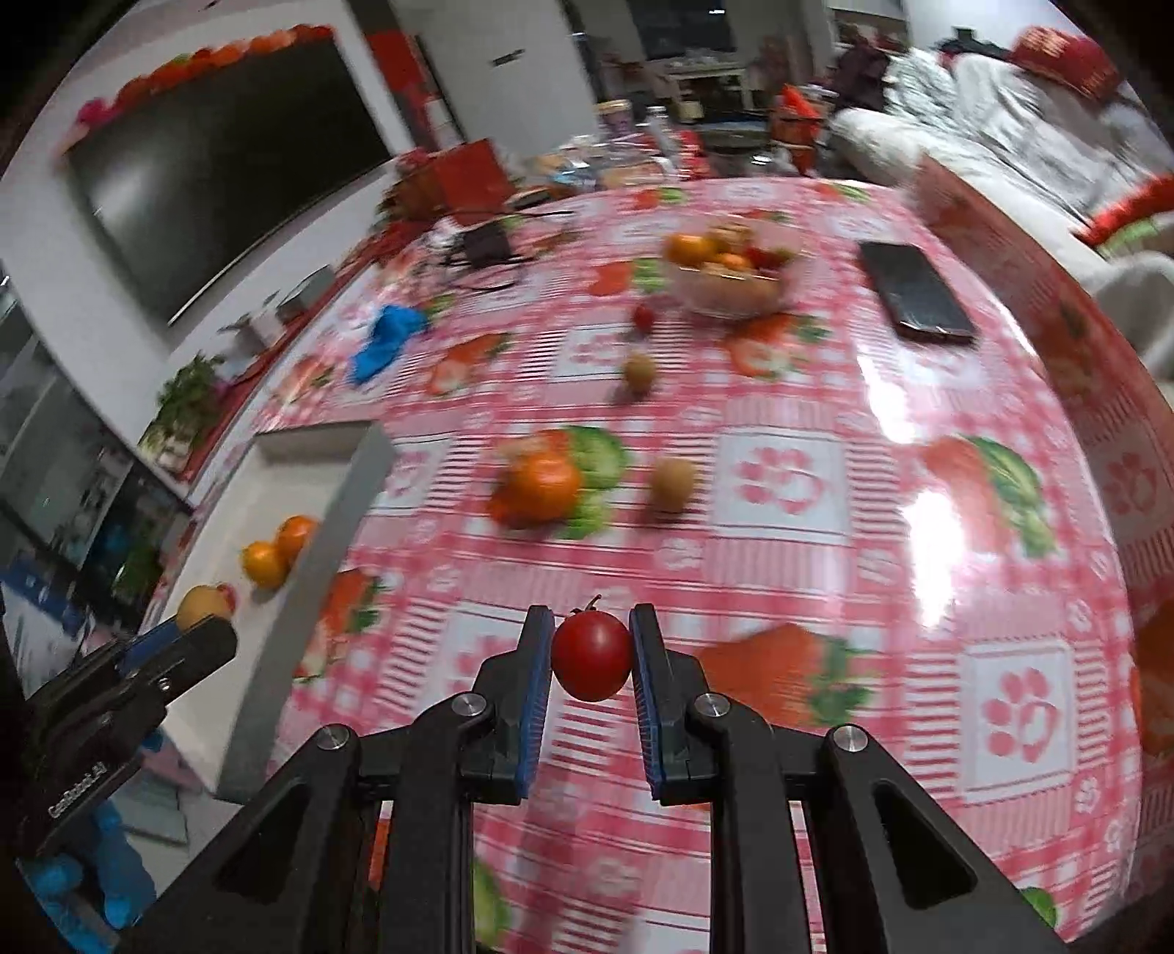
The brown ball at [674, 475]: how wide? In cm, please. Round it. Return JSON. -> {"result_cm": 2}
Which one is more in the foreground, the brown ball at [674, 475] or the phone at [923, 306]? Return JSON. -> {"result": "brown ball"}
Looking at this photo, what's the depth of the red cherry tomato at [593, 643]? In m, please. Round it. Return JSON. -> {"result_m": 0.11}
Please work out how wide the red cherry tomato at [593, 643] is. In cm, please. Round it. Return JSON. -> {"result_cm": 2}
